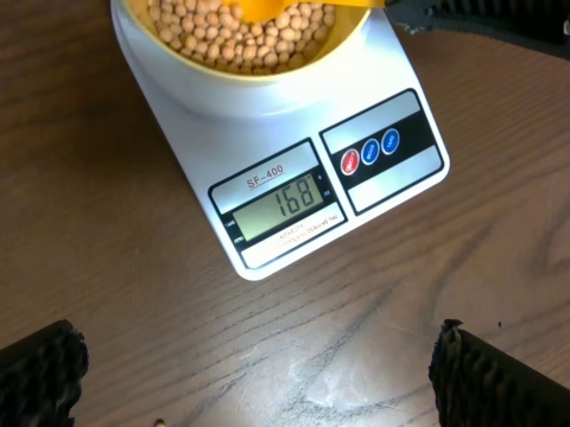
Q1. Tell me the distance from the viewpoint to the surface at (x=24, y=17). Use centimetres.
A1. 21.9

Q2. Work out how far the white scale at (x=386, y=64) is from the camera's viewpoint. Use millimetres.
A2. 236

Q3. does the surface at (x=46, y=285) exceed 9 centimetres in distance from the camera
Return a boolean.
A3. True

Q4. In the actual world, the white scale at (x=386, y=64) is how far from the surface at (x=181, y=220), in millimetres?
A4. 156

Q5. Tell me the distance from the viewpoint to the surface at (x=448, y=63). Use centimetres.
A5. 26.8

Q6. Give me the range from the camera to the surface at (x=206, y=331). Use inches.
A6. 9.2

